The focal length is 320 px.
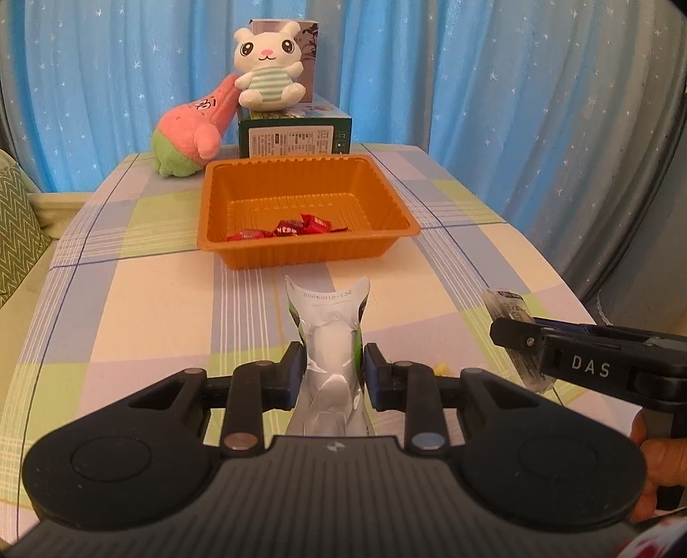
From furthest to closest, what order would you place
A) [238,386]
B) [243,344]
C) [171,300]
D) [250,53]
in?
1. [250,53]
2. [171,300]
3. [243,344]
4. [238,386]

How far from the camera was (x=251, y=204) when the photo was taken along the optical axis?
1.665 ft

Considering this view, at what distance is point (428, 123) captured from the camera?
78.5 centimetres

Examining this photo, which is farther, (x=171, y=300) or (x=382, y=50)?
(x=382, y=50)

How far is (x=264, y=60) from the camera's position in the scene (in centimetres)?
46.8

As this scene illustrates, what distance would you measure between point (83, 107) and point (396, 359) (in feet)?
4.100

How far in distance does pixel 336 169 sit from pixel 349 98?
44.7 cm

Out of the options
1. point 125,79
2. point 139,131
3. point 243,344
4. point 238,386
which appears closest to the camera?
point 238,386

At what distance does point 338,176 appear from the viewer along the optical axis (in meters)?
0.535

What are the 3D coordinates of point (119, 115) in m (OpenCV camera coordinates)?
(-0.717, -0.517, 0.795)

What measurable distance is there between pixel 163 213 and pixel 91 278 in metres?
0.172

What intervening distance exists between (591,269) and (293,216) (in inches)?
52.63

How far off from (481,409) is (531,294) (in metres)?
0.440

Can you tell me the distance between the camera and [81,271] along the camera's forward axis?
36.3cm

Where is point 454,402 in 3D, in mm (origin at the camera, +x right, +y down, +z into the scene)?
(37, 41, 90)

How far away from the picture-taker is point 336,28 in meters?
0.617

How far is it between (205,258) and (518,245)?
0.523m

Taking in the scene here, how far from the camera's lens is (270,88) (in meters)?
0.490

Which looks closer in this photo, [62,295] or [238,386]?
[238,386]

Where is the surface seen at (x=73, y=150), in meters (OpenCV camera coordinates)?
(-1.012, -0.466, 0.865)

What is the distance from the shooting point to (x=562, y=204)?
0.980 meters

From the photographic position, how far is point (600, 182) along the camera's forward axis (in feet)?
2.701

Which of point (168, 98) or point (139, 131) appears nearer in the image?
point (168, 98)
